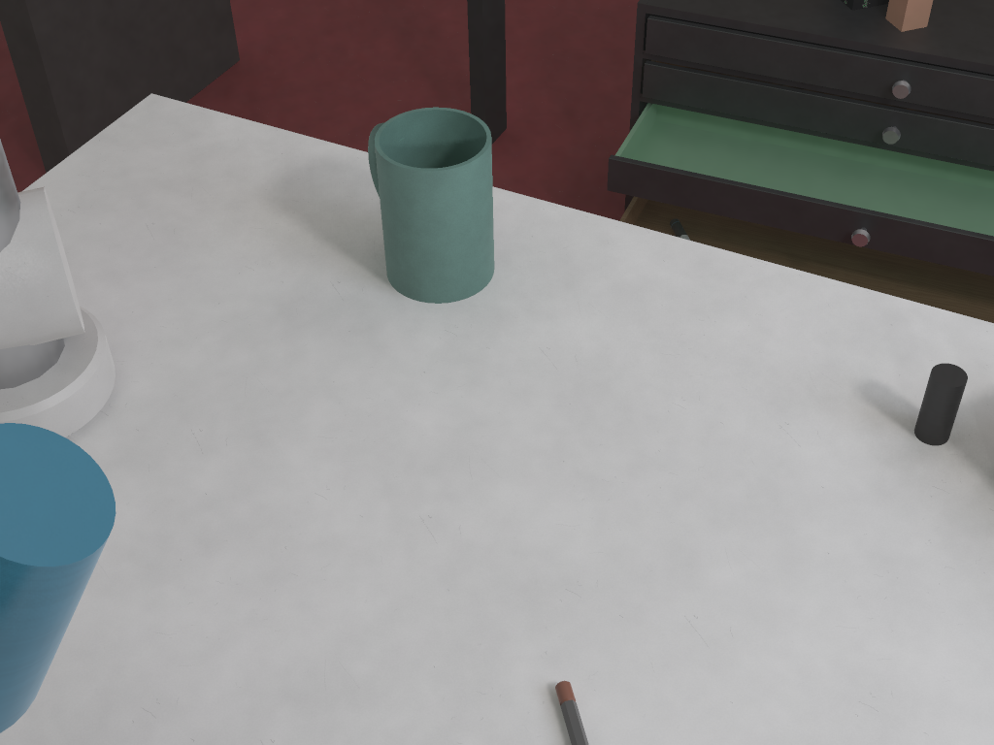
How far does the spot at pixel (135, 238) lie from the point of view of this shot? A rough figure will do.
The camera is separated from the spot at pixel (135, 238) by 94 centimetres.
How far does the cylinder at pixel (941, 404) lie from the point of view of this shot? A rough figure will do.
The camera is separated from the cylinder at pixel (941, 404) by 75 centimetres.
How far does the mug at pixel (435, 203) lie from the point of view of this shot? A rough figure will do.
The camera is separated from the mug at pixel (435, 203) by 82 centimetres.
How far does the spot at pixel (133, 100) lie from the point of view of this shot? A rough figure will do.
The camera is separated from the spot at pixel (133, 100) by 255 centimetres.
